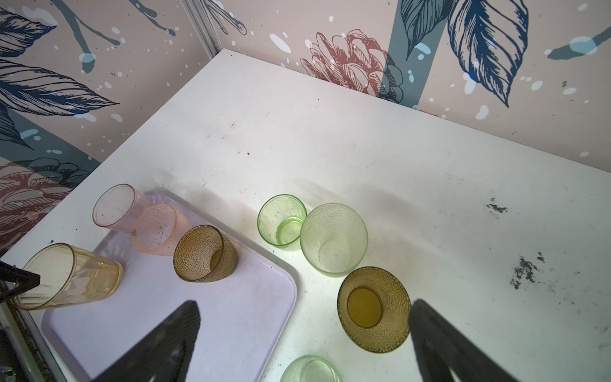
Laterally, the amber tumbler at (374, 304) lies away from the gripper tips by 10.2 centimetres right.
Measured at the fingertips, my distance to the tray at (245, 304) is 28.5 centimetres.
Moving straight along its axis, the tool tip reaches the level of the amber tumbler at (374, 304) after 14.2 centimetres.
